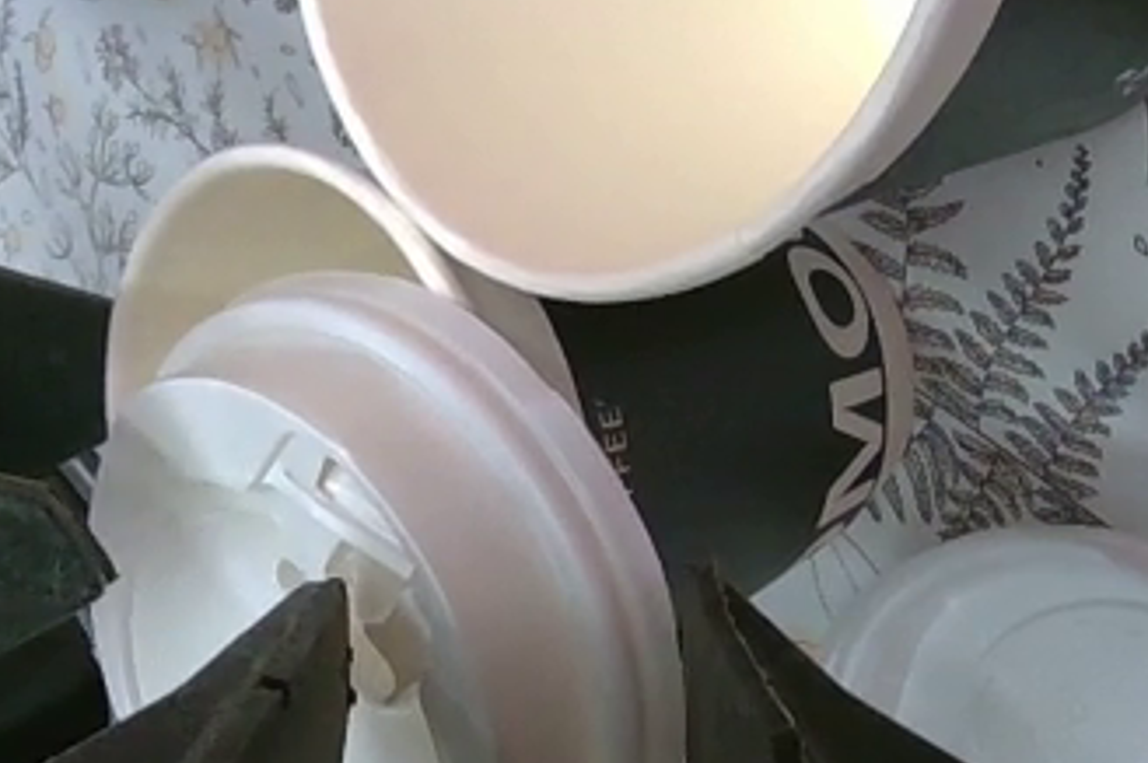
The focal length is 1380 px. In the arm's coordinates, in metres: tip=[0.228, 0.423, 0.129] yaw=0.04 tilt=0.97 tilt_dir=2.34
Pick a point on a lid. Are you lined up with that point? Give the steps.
Lid: at (1104, 673)
Going straight down, the gripper lands at: (513, 612)
Error right in the picture ≈ 0.027 m
Error up in the picture ≈ -0.029 m
Picture right, in the arm's axes = (cos(yaw), sin(yaw)) = (cos(0.04), sin(0.04)) = (0.999, 0.040)
Picture up, in the arm's axes = (-sin(yaw), cos(yaw)) = (-0.040, 0.999)
Move = error right × picture right + error up × picture up = 0.027 × (0.999, 0.040) + (-0.029) × (-0.040, 0.999) = (0.028, -0.028) m
Target = tip + move = (0.228, 0.423) + (0.028, -0.028) = (0.256, 0.395) m
Length of the move = √(0.028² + (-0.028)²) = 0.040 m
Lined up (within 0.02 m)? 0.040 ≥ 0.02, so no
